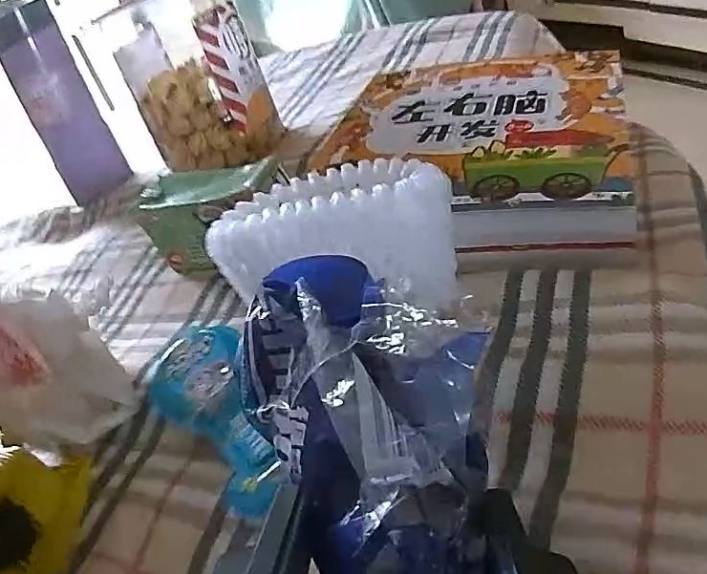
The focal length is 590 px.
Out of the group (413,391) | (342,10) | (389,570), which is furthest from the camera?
(342,10)

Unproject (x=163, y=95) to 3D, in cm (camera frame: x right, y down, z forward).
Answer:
(-13.3, -13.6, 38.5)

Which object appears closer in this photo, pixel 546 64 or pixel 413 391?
pixel 413 391

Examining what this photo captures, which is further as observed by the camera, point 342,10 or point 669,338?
point 342,10

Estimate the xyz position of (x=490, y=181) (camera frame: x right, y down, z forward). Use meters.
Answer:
(0.056, -0.044, 0.238)

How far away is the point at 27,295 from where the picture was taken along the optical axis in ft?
0.721

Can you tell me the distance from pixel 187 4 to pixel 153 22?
2.7cm

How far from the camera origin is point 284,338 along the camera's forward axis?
0.441ft

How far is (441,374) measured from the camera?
0.113m

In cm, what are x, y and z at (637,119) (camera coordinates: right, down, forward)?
(70.1, -43.6, 131.6)

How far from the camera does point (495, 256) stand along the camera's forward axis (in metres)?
0.227

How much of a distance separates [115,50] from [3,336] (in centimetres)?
25.6

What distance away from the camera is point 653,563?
0.110m

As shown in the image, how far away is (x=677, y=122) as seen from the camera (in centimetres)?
125.8

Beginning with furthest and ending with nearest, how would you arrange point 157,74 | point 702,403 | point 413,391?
1. point 157,74
2. point 702,403
3. point 413,391

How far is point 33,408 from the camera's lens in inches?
8.28

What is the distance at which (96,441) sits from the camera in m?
0.225

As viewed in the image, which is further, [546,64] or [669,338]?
[546,64]

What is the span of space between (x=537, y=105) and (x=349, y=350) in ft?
0.712

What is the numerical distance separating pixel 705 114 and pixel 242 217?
1.454 m

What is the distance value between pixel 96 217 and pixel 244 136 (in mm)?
162

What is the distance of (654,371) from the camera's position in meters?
0.157

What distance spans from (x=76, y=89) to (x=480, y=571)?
506mm
